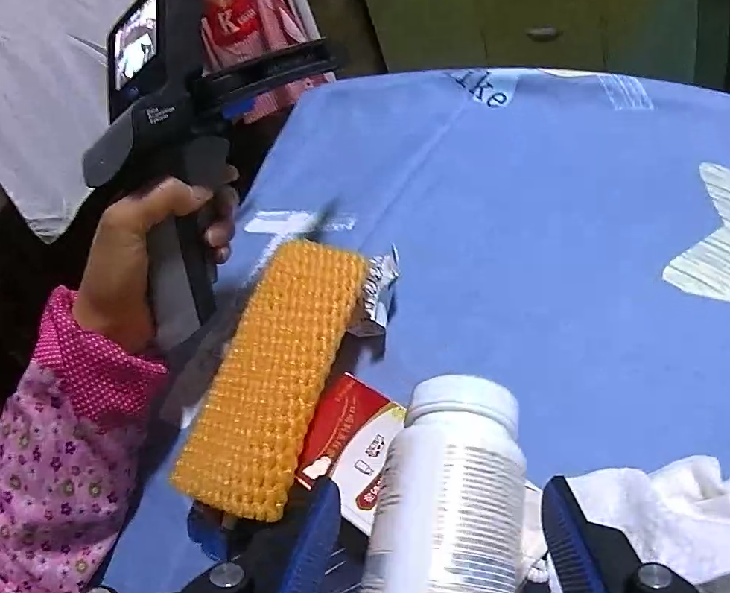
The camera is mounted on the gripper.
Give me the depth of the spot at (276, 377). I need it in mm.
about 206 mm
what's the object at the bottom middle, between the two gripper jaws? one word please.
bottle
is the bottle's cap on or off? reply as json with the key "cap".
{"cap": "on"}
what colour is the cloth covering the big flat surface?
it's mostly blue.
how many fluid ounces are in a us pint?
there are 16 us fluid ounces in a us pint.
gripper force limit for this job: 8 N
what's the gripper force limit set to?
8 N
